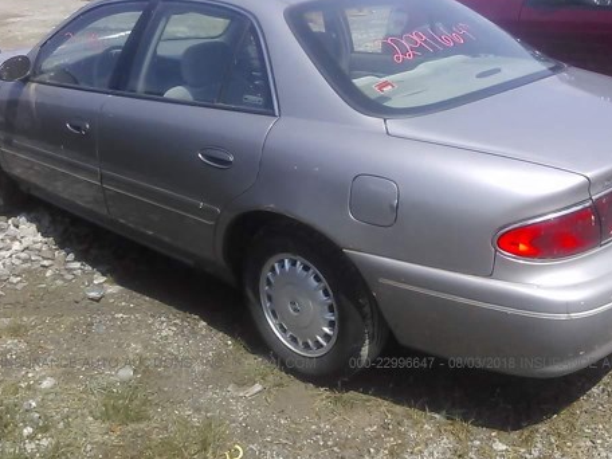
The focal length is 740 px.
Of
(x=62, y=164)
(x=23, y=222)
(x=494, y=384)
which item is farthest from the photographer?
(x=23, y=222)

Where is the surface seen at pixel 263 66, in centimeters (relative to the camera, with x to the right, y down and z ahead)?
(-18, -68, 305)

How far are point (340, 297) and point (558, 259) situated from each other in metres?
0.85

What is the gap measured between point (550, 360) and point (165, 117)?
6.45ft

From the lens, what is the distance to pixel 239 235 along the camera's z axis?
319 centimetres

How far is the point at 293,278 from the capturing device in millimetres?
3030

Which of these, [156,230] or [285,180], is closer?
[285,180]

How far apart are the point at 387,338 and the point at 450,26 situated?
5.07 feet

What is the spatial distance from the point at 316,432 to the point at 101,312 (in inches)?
60.3

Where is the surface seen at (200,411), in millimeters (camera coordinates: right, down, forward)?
(-423, 732, 3024)

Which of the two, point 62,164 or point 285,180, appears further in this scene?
point 62,164

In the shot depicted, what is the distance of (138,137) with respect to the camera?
3481mm

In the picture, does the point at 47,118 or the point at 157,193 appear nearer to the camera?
the point at 157,193

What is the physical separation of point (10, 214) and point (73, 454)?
2685 mm

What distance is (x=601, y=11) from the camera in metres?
5.34

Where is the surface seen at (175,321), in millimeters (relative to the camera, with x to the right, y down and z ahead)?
(-648, 455, 3714)

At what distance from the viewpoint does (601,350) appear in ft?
8.19

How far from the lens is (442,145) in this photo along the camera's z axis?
8.23 ft

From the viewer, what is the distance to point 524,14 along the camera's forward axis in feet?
18.9

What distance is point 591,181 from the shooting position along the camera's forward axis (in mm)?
2345

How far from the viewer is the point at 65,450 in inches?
112

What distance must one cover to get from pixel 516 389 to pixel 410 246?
943 mm

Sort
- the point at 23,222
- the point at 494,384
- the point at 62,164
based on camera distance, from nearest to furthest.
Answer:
the point at 494,384
the point at 62,164
the point at 23,222
